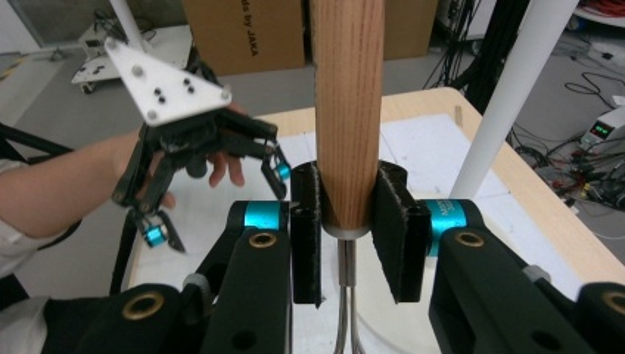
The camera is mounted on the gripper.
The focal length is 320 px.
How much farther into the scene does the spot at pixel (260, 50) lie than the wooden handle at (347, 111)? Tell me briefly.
That's about 1.85 m.

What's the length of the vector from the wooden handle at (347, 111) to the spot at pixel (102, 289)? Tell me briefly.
Roughly 1.34 m.

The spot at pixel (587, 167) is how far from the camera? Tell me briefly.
1.31 m.

